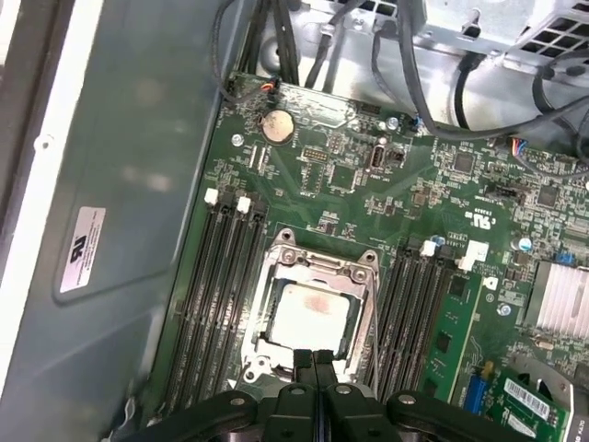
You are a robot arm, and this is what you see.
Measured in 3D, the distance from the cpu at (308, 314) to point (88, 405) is 12.4 centimetres.
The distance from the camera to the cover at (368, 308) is 23.4 centimetres.
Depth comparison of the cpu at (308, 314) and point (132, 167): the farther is the cpu at (308, 314).
